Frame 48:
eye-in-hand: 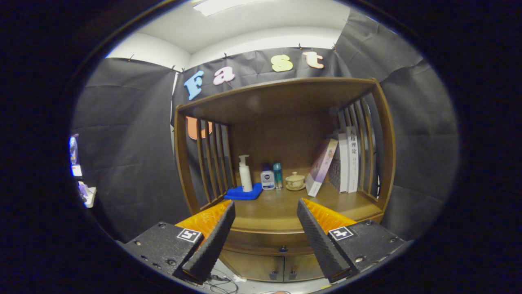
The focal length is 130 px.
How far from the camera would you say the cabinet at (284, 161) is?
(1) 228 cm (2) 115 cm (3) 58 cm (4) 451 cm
3
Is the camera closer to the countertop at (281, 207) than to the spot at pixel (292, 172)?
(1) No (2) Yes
2
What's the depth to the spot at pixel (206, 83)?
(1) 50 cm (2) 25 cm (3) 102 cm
3
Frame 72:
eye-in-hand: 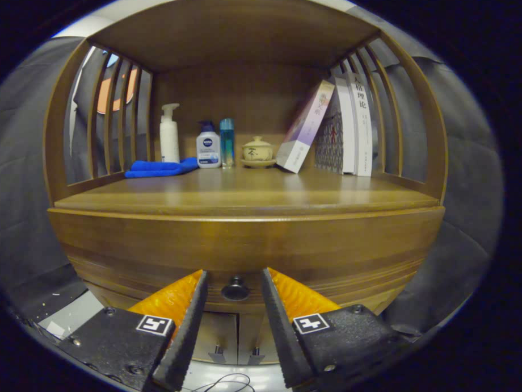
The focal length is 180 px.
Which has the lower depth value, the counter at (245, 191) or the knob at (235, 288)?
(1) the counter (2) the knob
2
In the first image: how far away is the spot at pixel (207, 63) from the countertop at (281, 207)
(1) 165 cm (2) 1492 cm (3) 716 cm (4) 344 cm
1
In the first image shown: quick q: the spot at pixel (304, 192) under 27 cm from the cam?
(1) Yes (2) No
2
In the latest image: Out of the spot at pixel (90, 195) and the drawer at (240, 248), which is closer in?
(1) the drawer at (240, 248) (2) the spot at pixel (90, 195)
1
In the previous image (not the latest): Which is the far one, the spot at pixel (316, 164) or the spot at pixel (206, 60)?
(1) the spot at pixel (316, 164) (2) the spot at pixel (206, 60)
2
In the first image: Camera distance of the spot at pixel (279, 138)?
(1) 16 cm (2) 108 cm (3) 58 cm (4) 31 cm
3
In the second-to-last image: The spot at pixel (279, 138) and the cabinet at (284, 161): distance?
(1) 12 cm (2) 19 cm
1
